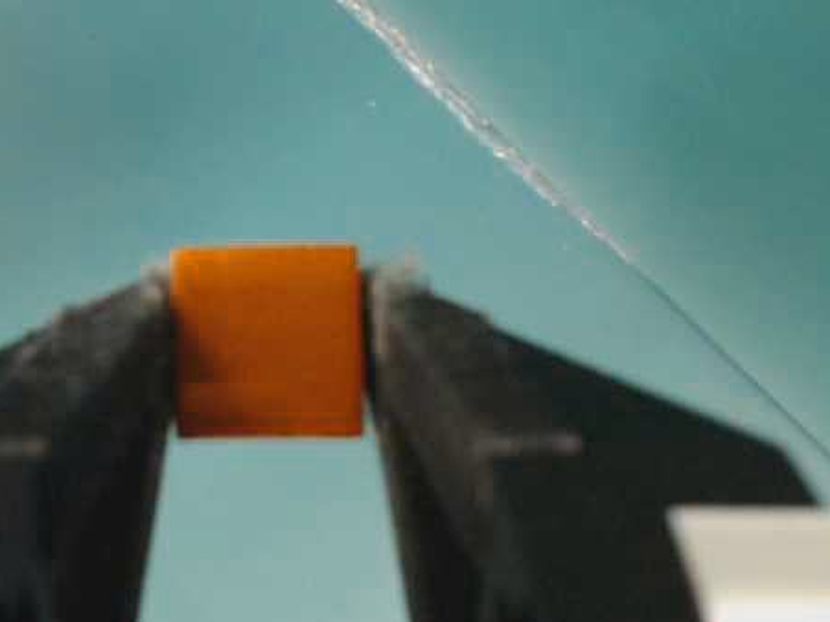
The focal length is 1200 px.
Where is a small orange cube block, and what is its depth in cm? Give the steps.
Pixel: (265, 339)
Edge pixels: (265, 246), (271, 437)
Size in the image = √((271 - 265)² + (437 - 246)²) = 191 px
True size ≈ 2.2 cm
Depth = focal length × true size / size in the image = 1200 × 2.2 / 191 = 13.8 cm
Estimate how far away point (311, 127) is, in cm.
31.0
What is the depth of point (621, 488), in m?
0.08
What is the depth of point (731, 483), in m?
0.08
